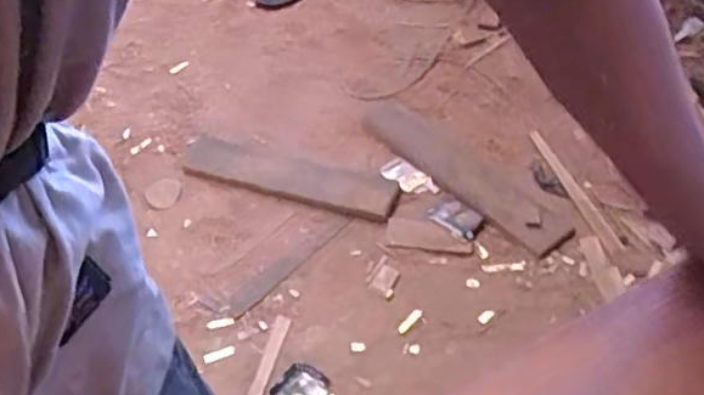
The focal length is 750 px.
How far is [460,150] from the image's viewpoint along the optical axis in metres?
1.775

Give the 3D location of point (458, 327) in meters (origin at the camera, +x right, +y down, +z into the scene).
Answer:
(0.201, 0.246, 1.450)

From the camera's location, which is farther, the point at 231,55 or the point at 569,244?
the point at 231,55

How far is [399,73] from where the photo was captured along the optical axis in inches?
79.01

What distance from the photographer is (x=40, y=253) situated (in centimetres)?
44.0

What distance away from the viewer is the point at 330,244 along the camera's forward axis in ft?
5.281

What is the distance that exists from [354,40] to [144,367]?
1.633 m

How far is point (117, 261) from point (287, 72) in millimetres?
1591

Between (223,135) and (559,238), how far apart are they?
85.5cm

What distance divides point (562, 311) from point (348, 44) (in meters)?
0.982

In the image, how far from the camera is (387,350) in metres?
1.432

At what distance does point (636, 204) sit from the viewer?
1.581 m

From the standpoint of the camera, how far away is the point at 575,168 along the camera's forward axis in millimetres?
1669

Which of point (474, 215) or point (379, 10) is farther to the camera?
point (379, 10)

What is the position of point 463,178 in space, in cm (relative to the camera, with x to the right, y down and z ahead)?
(25.0, -4.5, 170.7)

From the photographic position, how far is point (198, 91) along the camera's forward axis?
6.677 ft

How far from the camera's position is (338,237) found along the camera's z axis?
1617 millimetres

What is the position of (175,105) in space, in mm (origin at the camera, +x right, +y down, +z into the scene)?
(-476, -250, 1982)

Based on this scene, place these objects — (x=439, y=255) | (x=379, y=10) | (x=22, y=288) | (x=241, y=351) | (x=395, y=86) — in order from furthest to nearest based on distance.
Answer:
(x=379, y=10)
(x=395, y=86)
(x=439, y=255)
(x=241, y=351)
(x=22, y=288)

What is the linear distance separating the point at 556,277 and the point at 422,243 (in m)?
0.274

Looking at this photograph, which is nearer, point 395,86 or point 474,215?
point 474,215

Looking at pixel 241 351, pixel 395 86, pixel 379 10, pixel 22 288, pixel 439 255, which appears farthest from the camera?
pixel 379 10

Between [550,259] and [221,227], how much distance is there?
69.2cm
